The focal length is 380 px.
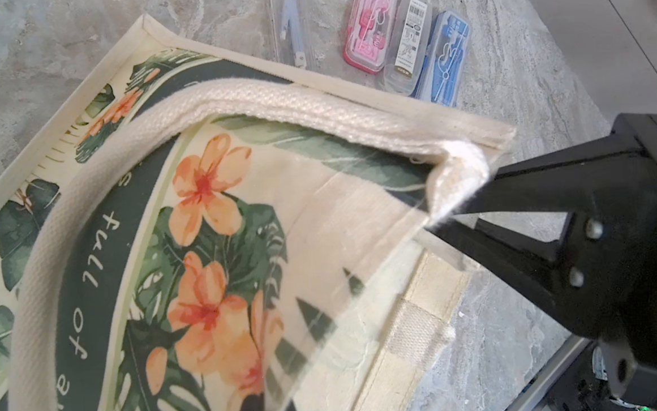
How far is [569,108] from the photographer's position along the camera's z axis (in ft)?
1.94

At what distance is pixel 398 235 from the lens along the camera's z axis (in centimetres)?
10.5

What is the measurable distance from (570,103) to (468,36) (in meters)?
0.18

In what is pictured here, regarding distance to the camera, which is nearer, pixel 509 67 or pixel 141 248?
pixel 141 248

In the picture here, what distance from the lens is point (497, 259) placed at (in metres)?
0.19

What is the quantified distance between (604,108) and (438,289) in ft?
1.58

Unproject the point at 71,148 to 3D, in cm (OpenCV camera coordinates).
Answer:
(-22.6, -4.7, 30.2)

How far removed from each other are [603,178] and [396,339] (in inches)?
11.17

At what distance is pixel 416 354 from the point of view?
41.1cm

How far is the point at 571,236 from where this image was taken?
169 mm

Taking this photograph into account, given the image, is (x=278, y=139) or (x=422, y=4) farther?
(x=422, y=4)

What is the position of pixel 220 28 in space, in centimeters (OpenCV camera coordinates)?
(-11.7, -17.9, 38.8)

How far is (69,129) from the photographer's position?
30.7 cm

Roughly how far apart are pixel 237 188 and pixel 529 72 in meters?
0.57

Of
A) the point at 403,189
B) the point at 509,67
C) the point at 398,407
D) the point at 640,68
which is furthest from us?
the point at 640,68

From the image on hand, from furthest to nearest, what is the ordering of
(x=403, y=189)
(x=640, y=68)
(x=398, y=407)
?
(x=640, y=68) → (x=398, y=407) → (x=403, y=189)

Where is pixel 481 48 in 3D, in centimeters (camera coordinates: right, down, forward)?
(20.3, -20.0, 54.3)

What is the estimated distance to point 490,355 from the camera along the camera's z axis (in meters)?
0.45

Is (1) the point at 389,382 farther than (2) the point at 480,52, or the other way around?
(2) the point at 480,52

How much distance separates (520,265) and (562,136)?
46.8 cm

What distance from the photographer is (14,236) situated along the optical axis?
275 mm

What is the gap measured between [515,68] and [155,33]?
0.48 metres

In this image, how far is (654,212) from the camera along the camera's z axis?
0.483 feet
